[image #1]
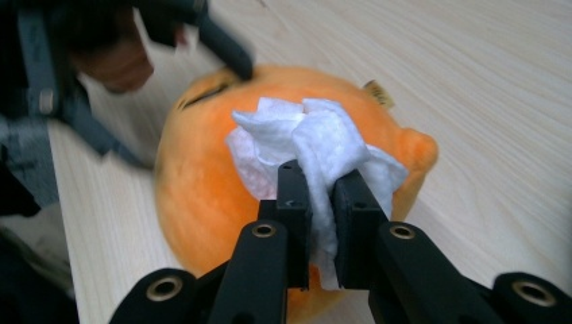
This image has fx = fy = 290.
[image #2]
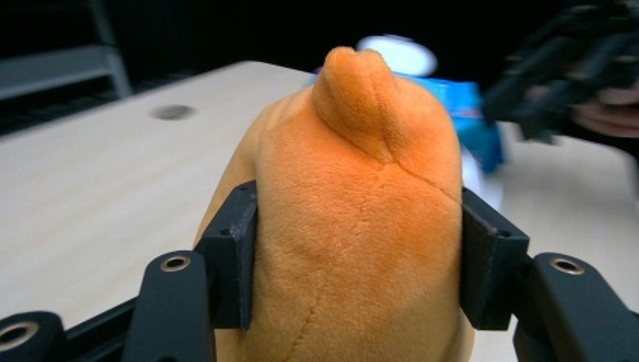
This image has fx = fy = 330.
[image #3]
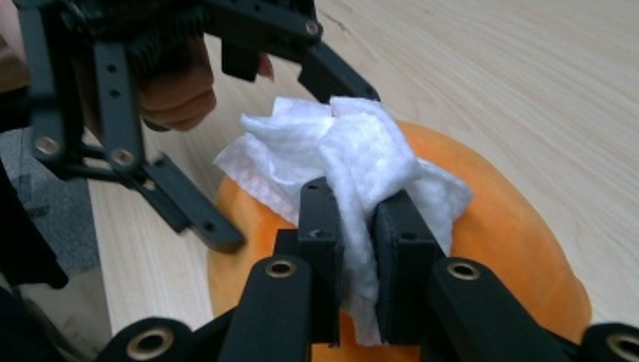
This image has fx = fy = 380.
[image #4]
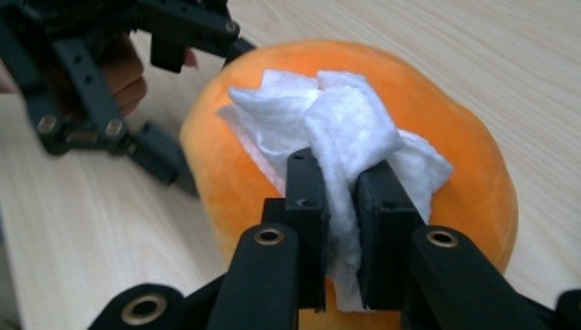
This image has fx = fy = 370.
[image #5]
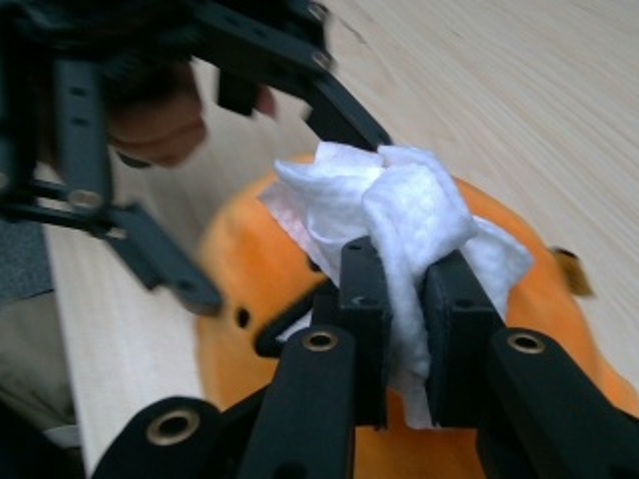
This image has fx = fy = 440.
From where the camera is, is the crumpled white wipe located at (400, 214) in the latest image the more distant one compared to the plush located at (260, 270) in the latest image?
no
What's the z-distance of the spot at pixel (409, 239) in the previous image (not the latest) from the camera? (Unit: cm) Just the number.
7
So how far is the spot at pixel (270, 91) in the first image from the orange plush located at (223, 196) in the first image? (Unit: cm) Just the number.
5
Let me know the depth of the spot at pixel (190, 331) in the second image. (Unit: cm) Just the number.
5
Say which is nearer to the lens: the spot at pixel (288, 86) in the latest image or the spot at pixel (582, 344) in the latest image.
spot at pixel (582, 344) in the latest image
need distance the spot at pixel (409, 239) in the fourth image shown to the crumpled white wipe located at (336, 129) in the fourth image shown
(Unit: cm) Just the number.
3
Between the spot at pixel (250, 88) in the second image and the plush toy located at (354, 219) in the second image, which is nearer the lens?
plush toy located at (354, 219) in the second image
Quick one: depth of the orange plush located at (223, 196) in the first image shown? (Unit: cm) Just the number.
10
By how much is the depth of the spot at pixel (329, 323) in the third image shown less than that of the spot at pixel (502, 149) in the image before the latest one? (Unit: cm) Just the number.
16
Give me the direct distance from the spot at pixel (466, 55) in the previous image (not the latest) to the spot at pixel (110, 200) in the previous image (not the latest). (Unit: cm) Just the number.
29
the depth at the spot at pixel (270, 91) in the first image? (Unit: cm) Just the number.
13
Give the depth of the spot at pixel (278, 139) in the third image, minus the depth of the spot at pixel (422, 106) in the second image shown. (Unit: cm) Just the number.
3
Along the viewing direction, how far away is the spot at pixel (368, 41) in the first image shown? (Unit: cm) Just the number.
30
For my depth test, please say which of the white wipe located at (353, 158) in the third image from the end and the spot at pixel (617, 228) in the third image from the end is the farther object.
spot at pixel (617, 228) in the third image from the end
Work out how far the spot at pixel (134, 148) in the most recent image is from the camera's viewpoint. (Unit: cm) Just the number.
19
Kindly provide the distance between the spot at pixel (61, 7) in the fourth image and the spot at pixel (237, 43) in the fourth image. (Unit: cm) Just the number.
8
